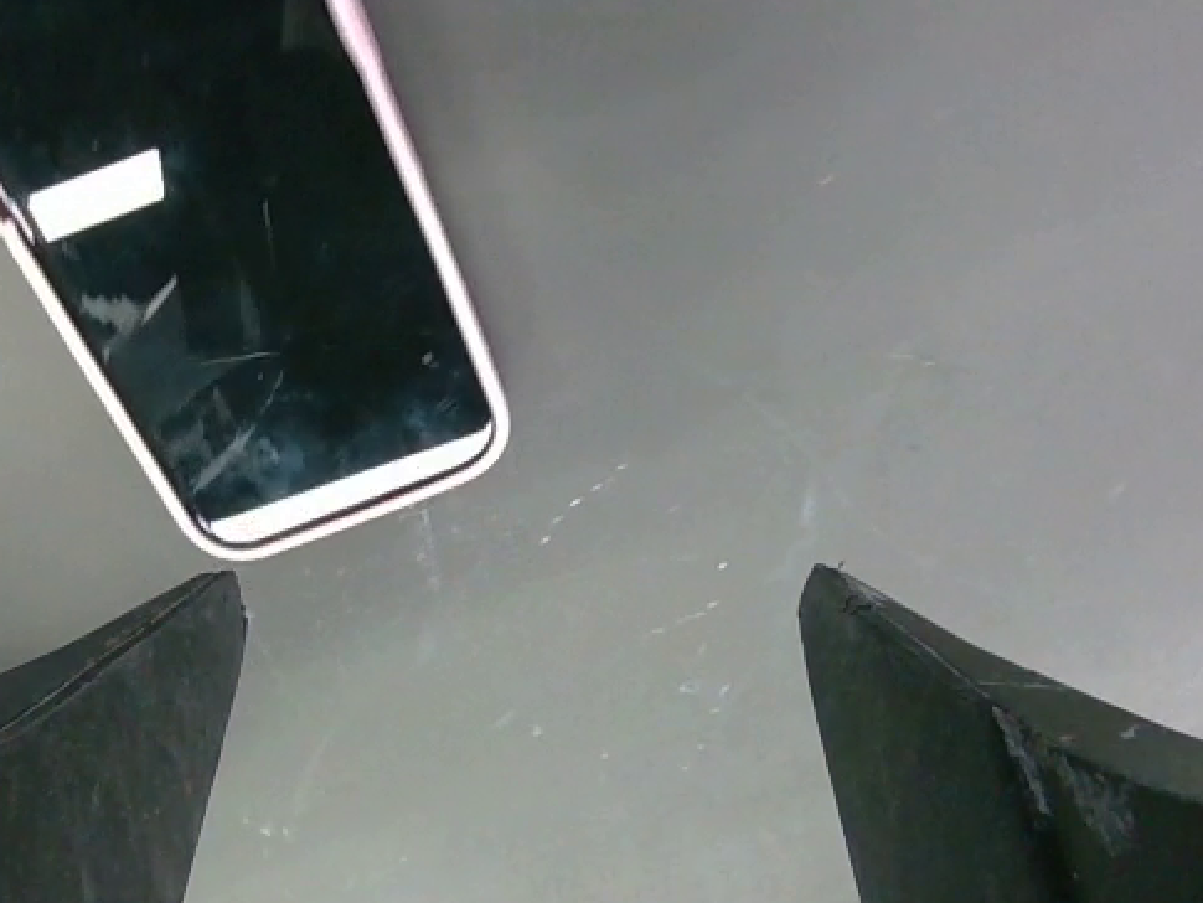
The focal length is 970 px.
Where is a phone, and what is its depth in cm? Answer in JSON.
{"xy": [137, 58], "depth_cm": 17.4}
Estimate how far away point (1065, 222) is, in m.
0.23
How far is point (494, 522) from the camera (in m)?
0.24
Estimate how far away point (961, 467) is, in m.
0.25
